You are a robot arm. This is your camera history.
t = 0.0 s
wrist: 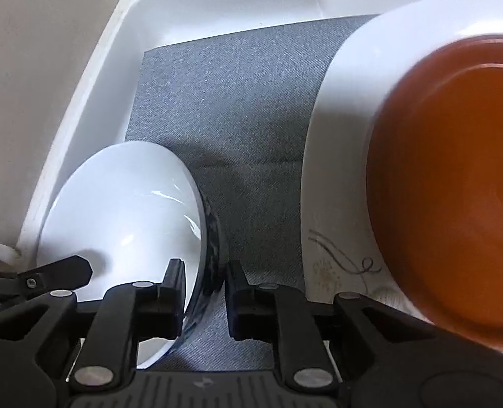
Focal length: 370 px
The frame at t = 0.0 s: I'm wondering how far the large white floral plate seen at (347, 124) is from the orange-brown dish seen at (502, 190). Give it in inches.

3.3

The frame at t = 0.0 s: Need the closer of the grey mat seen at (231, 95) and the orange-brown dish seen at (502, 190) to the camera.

orange-brown dish

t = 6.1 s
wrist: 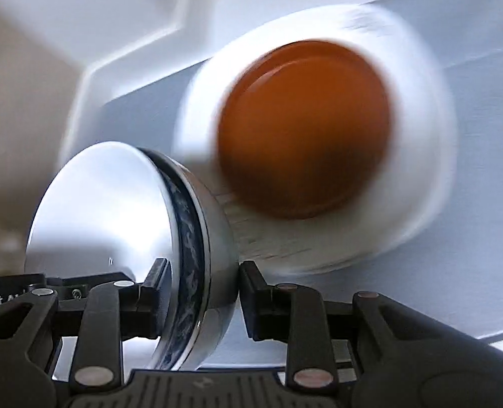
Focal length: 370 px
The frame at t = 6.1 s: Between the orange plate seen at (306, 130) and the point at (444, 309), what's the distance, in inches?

6.3

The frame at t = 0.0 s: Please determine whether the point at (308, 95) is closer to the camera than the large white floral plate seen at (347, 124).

no

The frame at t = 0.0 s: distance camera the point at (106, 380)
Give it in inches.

2.2

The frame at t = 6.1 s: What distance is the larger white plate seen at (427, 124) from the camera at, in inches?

8.8

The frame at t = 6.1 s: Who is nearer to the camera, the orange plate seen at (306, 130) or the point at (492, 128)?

point at (492, 128)

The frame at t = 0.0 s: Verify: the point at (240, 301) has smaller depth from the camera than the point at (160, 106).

yes

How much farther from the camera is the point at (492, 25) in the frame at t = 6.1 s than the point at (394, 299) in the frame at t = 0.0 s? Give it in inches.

3.2

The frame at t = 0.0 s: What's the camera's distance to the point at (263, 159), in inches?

8.4

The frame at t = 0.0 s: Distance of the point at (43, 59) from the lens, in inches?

8.2

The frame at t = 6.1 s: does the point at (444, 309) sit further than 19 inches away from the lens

no

